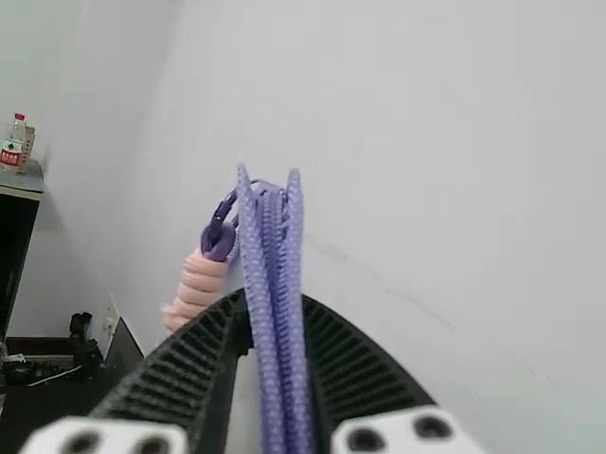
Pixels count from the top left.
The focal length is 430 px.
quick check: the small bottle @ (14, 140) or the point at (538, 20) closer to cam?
point at (538, 20)
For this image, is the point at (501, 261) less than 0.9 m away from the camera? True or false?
true
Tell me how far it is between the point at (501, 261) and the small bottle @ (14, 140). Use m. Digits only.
1.521
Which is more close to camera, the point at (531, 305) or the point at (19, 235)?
point at (531, 305)
